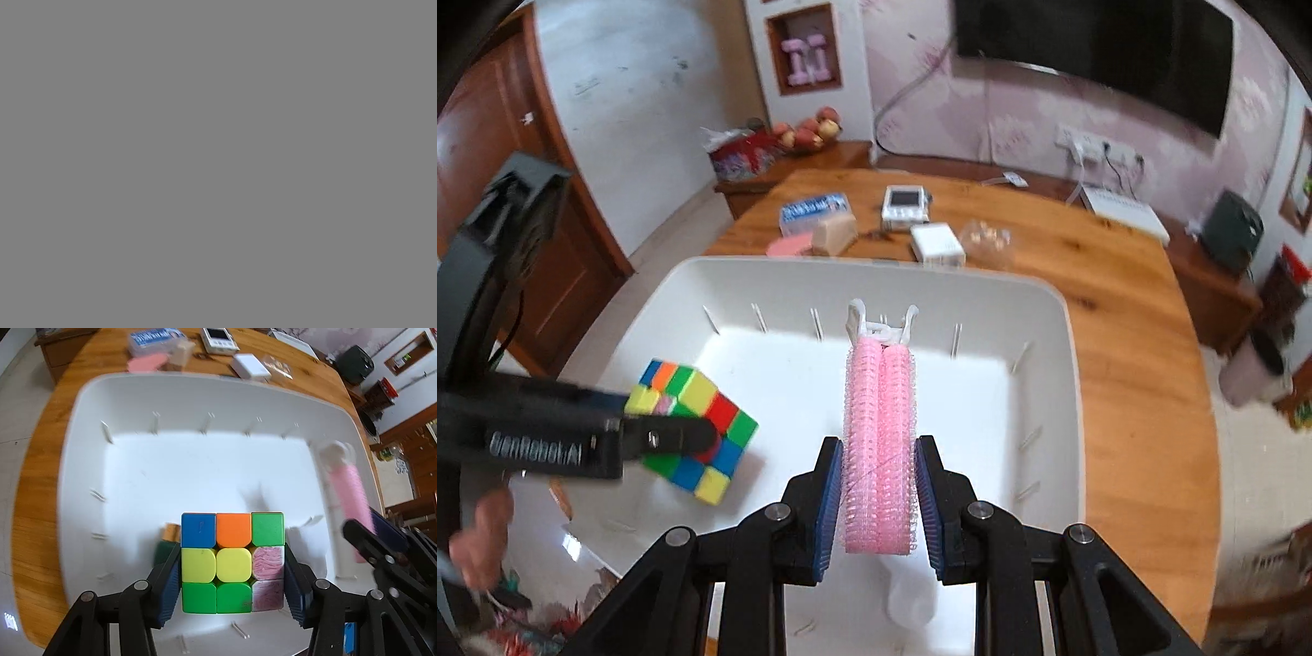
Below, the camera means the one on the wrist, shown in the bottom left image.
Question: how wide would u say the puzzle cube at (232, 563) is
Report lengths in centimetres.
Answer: I'd say 1.8 centimetres.

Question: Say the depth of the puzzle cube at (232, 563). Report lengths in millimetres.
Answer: 92 millimetres, roughly.

